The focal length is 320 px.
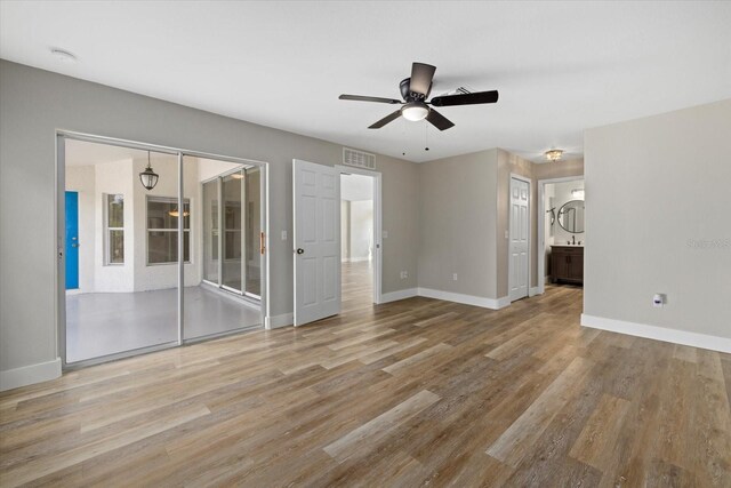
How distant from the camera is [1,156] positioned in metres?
2.49

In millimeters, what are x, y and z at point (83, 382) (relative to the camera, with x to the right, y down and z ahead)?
(-2360, 1159, 2643)

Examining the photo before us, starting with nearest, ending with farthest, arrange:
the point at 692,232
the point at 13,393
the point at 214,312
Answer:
1. the point at 13,393
2. the point at 692,232
3. the point at 214,312

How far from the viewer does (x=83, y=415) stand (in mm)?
2168

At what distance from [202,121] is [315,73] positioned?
1644 millimetres

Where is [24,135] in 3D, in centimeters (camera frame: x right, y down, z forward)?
(-279, -89, 258)

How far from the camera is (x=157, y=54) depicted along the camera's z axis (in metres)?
2.44

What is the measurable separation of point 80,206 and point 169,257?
180cm

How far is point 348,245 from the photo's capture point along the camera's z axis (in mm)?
12367

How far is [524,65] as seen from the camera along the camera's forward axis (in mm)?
2588

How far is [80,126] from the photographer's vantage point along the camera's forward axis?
2822 millimetres

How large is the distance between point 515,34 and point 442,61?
535mm

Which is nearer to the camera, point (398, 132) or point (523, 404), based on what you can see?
point (523, 404)

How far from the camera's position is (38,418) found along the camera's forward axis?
212 centimetres

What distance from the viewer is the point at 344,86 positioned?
2951mm

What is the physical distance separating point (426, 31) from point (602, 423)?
2857 millimetres

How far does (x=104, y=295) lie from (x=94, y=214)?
162 cm

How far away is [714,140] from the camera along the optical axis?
335 centimetres

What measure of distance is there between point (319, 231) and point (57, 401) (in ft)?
9.96

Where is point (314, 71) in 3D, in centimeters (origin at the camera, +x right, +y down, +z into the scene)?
(-43, -147, 269)

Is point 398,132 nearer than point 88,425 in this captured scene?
No

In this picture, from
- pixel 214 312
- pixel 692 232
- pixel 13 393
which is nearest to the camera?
pixel 13 393
